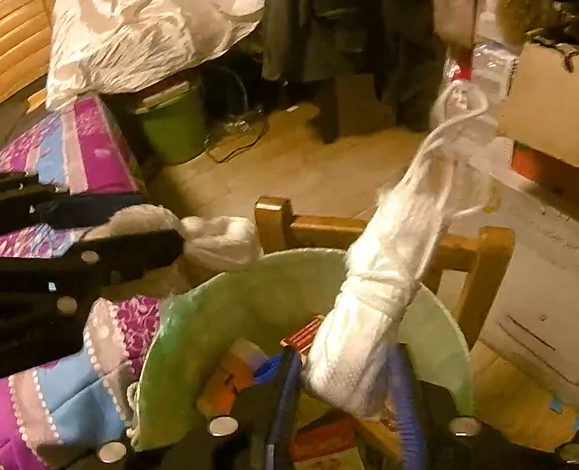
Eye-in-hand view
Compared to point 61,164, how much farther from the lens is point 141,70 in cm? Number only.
57
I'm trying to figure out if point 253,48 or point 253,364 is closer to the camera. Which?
point 253,364
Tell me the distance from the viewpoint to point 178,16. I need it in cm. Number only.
119
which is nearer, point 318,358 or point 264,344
point 318,358
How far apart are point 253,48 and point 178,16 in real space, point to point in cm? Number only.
36
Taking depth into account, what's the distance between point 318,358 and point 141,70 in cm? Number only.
139
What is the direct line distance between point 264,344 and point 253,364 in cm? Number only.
3
